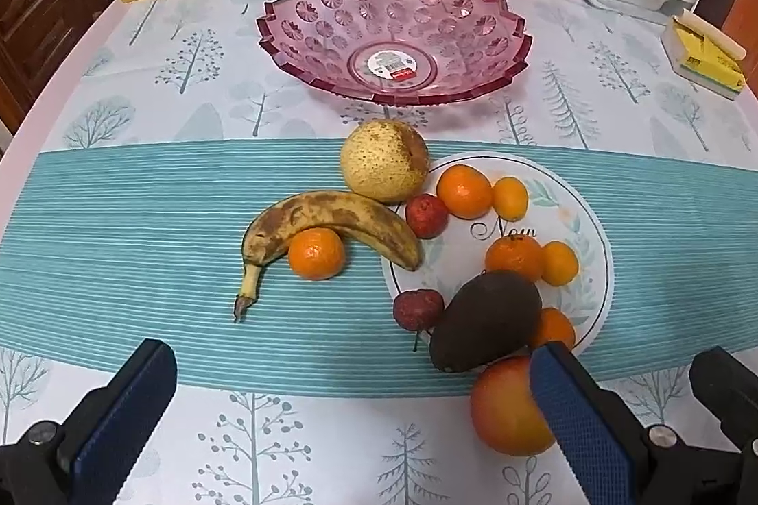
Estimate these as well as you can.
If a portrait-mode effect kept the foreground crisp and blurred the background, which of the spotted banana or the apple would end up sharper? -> The apple.
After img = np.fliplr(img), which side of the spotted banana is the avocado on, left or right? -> Left.
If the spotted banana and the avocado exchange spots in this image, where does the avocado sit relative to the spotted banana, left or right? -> Left.
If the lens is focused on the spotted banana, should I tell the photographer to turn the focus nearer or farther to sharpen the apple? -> Nearer.
